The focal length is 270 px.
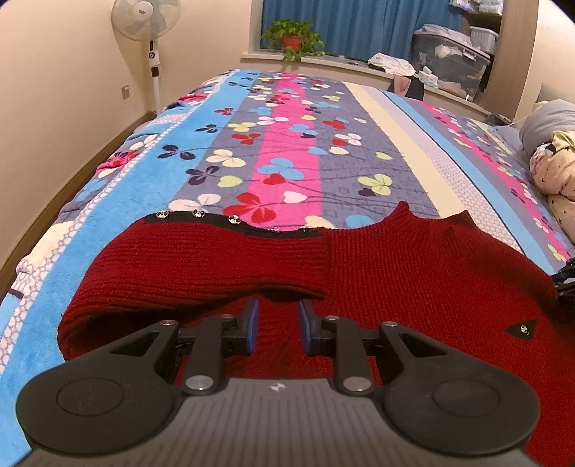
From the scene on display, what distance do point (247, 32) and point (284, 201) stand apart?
1672 mm

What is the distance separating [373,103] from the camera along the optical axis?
0.91 metres

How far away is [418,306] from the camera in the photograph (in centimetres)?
23.5

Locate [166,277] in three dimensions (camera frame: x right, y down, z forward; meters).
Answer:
(-0.084, 0.027, 0.186)

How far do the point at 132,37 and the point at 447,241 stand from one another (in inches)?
73.81

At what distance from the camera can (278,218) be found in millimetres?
348

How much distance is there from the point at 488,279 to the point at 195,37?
1966 millimetres

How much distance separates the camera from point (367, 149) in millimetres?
552

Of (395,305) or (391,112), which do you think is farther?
(391,112)

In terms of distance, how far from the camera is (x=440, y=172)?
1.732 ft

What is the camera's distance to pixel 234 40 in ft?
4.60

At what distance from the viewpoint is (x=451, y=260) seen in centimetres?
28.4

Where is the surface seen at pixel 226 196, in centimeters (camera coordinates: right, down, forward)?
(-7.5, -6.3, 37.4)

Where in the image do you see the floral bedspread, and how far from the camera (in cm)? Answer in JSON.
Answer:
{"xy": [287, 144], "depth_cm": 52.2}

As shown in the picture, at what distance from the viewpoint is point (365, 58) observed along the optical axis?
6.227ft

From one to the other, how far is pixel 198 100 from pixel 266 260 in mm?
676

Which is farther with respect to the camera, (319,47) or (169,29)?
(319,47)

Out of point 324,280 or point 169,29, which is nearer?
point 324,280
